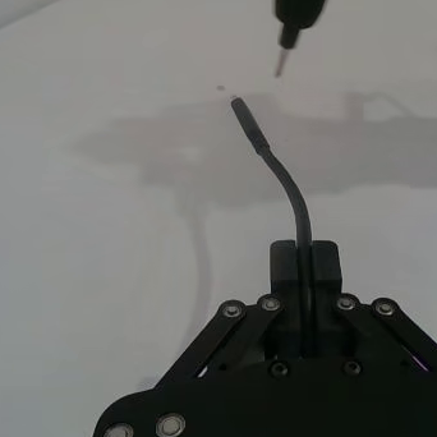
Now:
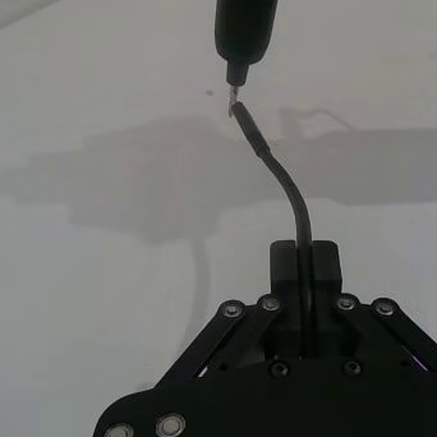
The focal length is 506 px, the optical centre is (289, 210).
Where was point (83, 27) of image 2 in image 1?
[92, 21]
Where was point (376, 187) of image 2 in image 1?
[386, 184]
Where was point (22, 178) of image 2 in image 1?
[32, 172]
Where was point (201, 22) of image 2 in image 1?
[210, 17]
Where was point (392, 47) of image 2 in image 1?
[403, 43]
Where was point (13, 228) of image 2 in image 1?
[23, 222]
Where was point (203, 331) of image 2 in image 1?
on the gripper
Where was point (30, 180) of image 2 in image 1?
[39, 175]
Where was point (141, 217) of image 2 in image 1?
[150, 213]
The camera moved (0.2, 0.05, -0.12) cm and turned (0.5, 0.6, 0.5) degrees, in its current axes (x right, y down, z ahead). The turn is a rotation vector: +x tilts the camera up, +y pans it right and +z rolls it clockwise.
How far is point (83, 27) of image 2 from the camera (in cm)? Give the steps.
Match in image 1: (92, 21)
Lens distortion: small
Corrected for the turn = (92, 21) rotated by (-0.5, -0.6, -0.5) degrees = (85, 27)
Shift in x = 85 - 83 = 2 px, too small to triangulate
Estimated depth ≈ 36.3 cm
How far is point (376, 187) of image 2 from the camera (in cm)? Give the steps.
Match in image 1: (386, 184)
Lens distortion: small
Corrected for the turn = (386, 184) rotated by (-0.5, -0.6, -0.5) degrees = (380, 188)
Shift in x = 380 - 376 = 4 px, too small to triangulate
Estimated depth ≈ 27.1 cm
